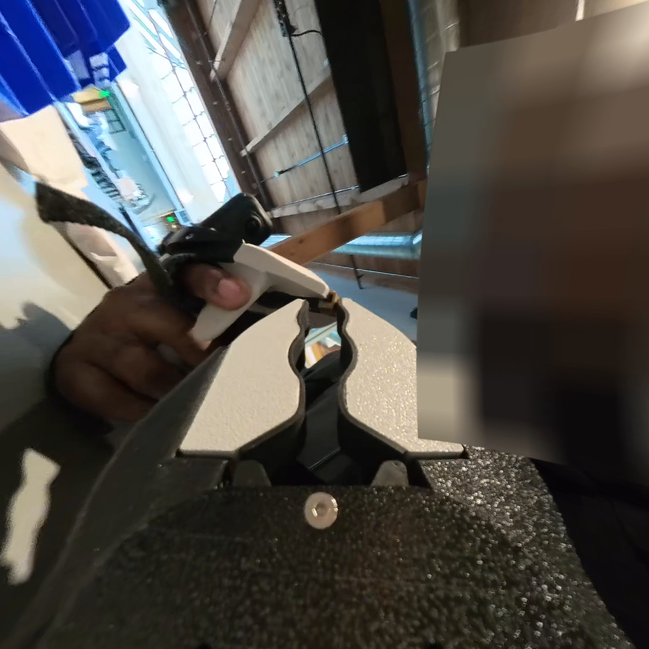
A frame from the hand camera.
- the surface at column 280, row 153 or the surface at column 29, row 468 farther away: the surface at column 280, row 153
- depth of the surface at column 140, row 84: 469 cm
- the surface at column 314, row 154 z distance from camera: 405 cm
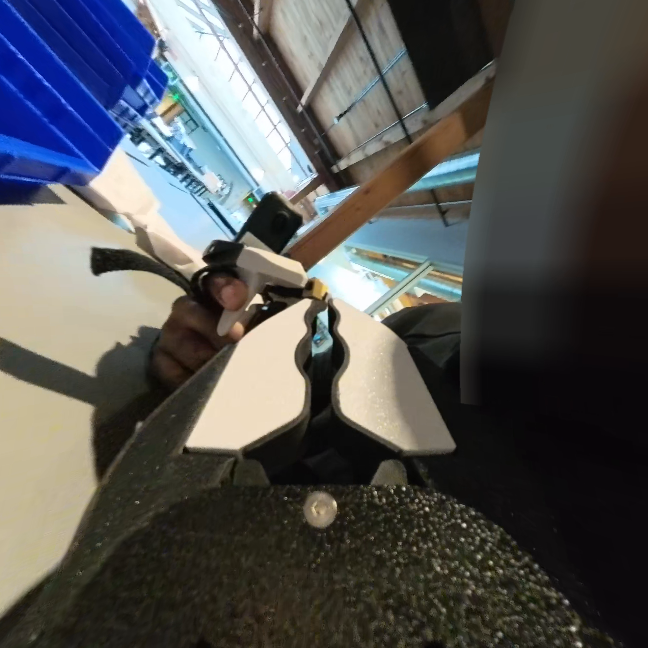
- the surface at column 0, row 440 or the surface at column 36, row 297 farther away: the surface at column 36, row 297
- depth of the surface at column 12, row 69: 26 cm
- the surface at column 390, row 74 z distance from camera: 323 cm
